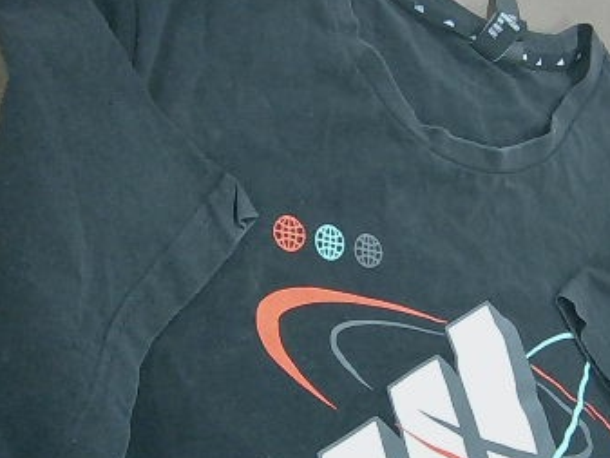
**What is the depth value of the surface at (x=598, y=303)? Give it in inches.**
approx. 19.5 in

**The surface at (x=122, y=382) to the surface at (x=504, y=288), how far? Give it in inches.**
approx. 8.9 in

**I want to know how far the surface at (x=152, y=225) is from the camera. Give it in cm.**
approx. 36.7 cm

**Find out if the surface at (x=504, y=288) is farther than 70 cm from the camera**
nope

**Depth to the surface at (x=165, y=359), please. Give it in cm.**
approx. 36.1 cm

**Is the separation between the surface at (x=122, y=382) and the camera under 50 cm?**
yep

